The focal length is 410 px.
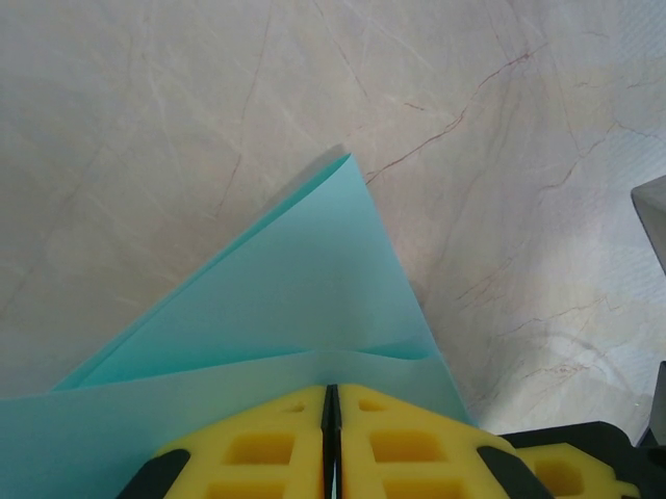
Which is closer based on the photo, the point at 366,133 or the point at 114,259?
the point at 114,259

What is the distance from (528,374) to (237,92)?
0.15m

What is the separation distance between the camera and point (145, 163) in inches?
2.41

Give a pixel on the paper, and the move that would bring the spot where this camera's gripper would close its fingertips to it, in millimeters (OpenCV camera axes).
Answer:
(302, 281), offset (-6, -29, -9)

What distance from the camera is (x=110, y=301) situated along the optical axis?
6.2 cm

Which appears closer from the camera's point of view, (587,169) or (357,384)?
(357,384)

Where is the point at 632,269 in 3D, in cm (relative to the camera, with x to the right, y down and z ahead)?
(17.0, 1.1, 22.5)

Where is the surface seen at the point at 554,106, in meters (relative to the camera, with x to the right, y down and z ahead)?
(0.077, -0.049, 0.137)

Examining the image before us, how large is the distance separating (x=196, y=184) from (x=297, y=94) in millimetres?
26

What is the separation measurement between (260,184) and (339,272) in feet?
0.09

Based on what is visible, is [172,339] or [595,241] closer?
[172,339]

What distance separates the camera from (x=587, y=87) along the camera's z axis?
15.0 centimetres

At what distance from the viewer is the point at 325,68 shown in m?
0.08

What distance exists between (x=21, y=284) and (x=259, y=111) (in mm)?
44

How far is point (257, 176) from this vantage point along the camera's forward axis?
2.89 inches

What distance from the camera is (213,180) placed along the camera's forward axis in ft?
0.22

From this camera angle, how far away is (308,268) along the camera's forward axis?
3.31 inches

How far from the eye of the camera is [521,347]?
0.506 feet
